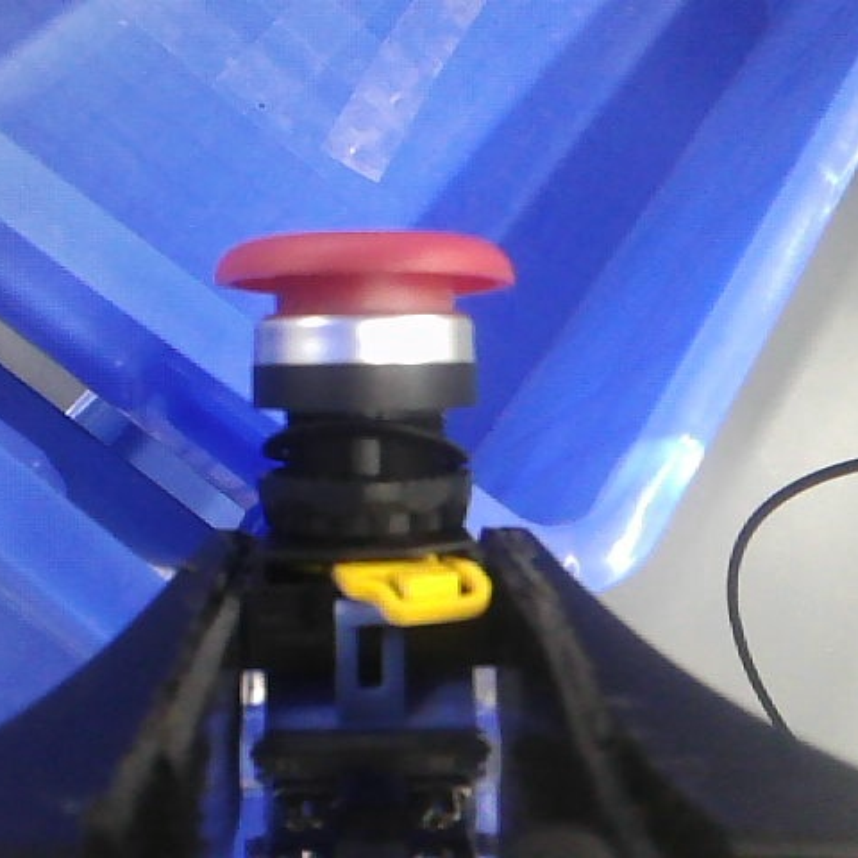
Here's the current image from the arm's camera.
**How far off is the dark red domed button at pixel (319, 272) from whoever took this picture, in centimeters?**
10.4 centimeters

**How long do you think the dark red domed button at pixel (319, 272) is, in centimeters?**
3.8 centimeters

